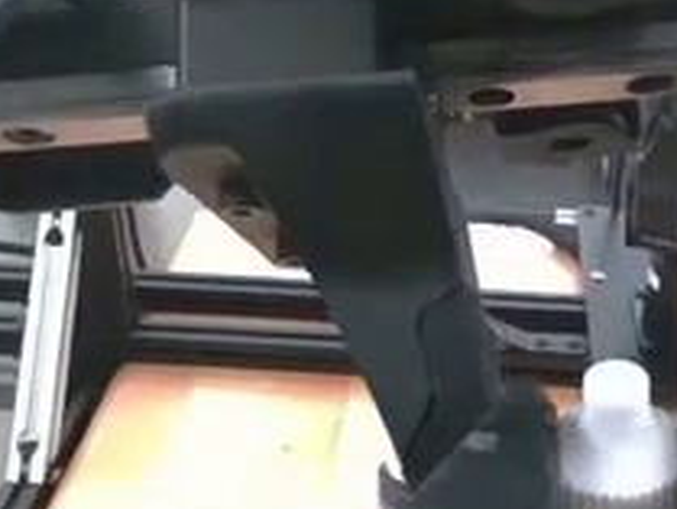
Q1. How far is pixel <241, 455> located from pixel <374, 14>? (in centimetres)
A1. 50 cm

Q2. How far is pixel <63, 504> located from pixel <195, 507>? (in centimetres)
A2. 7 cm

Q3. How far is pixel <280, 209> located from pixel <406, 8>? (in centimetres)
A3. 3 cm

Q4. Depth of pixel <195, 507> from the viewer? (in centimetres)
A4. 57 cm

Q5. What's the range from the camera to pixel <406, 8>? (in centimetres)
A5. 13 cm

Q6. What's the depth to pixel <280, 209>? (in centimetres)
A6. 12 cm

